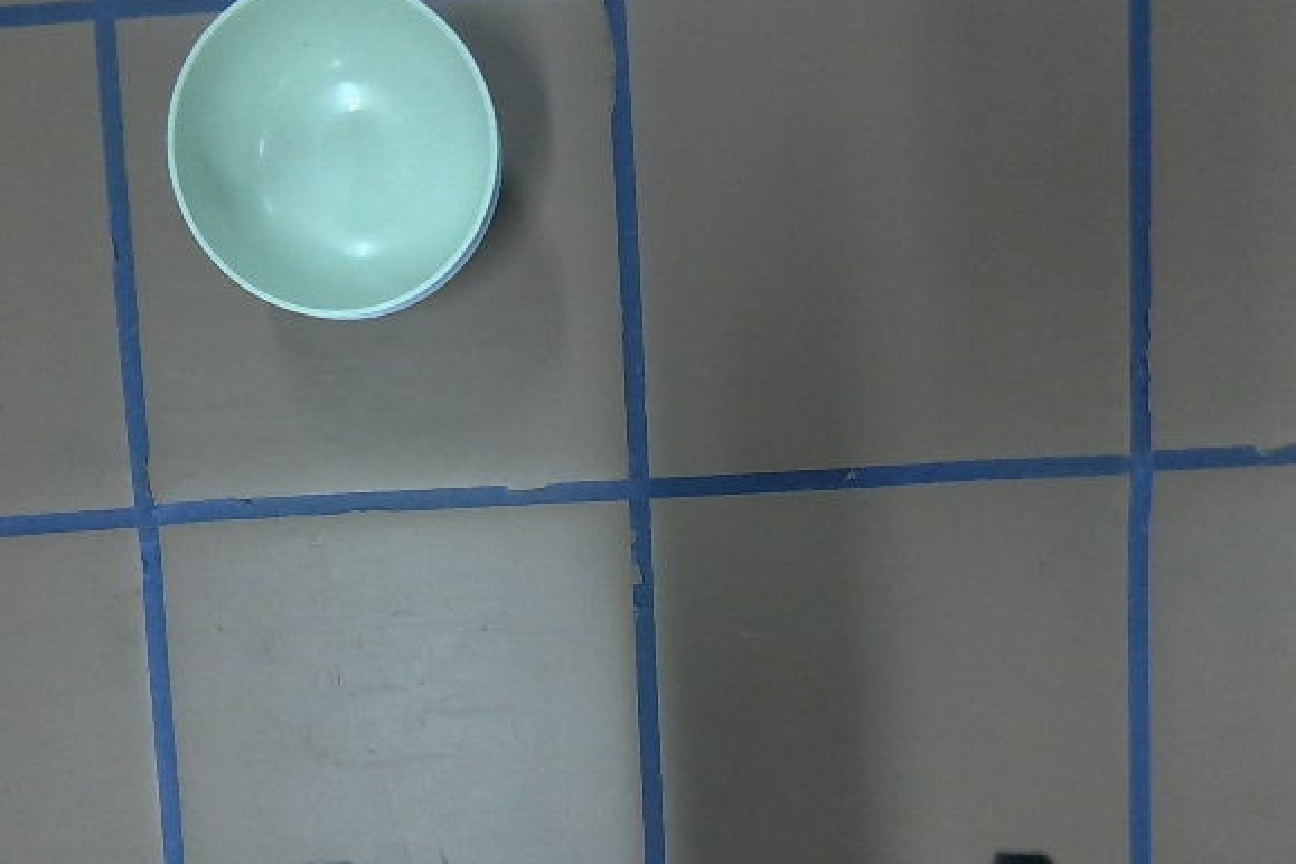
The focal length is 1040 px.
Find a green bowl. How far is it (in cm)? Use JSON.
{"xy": [334, 137], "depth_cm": 48.4}
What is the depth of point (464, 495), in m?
0.506
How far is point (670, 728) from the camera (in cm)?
51.4
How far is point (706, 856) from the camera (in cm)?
51.9
